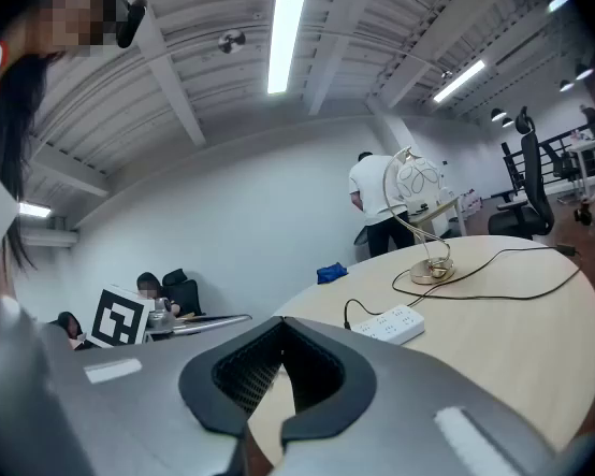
Query: Distance of the surface at (269, 242) from the lens?
Result: 1.81m
Query: Give the 3D distance separating the surface at (163, 249) and the surface at (141, 254).
Result: 0.35m
Query: Distance between the surface at (143, 190) and the surface at (180, 275) please
Result: 1.21m
Query: How far is the surface at (423, 332) from me, looking through this camera?
Result: 0.25m
Query: Range to the surface at (319, 181)?
Result: 1.98m
